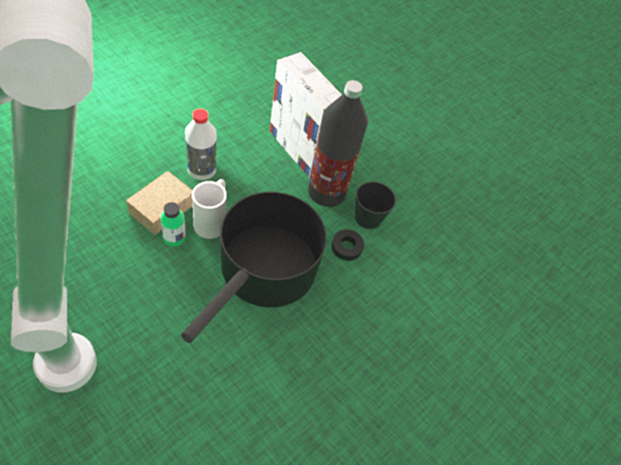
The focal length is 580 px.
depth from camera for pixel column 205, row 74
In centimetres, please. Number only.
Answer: 147.6
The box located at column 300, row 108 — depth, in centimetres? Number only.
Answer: 122.7
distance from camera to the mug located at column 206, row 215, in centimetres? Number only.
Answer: 113.5
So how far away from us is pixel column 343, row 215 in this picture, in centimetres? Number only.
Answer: 128.2
